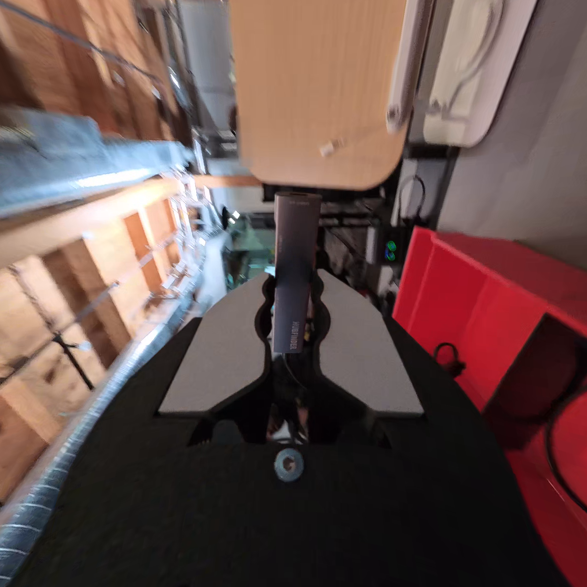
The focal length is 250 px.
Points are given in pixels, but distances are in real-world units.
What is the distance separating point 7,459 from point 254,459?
12.002 ft

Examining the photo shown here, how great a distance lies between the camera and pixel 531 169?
248 mm

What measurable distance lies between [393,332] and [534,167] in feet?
0.969

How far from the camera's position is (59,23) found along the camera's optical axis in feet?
8.944

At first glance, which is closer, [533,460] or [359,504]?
[359,504]

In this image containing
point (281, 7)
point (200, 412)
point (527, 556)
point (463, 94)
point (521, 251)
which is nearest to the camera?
point (527, 556)

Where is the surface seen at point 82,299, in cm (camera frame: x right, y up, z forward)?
(-262.9, -7.0, 306.3)

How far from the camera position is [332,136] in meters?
0.313

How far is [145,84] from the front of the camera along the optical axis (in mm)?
3997

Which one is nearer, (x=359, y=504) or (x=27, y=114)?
(x=359, y=504)

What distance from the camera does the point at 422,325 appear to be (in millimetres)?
340

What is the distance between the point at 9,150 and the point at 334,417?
2.455 meters

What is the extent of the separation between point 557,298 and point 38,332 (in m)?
3.668

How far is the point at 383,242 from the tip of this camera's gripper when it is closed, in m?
0.362

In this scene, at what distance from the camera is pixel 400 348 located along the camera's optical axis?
8.0 cm

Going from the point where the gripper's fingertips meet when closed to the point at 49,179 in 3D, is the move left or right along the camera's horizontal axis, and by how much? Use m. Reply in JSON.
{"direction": "left", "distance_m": 1.732}

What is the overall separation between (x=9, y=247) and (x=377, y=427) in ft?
8.759

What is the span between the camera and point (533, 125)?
24.6 centimetres

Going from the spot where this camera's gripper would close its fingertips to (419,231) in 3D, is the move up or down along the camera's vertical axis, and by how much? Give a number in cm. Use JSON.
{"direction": "up", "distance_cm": 5.9}

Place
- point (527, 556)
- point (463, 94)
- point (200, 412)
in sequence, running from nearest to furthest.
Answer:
point (527, 556), point (200, 412), point (463, 94)

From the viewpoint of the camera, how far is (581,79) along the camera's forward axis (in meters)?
0.206

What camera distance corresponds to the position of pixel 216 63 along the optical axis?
498.5 cm

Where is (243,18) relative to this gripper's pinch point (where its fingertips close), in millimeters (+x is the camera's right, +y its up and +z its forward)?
(-60, 328, 160)

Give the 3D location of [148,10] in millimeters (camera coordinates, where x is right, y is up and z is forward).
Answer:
(-2250, 4398, 3828)

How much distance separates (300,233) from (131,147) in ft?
11.414

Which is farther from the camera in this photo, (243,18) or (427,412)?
(243,18)

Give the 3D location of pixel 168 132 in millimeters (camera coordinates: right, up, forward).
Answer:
(-2424, 3125, 4781)
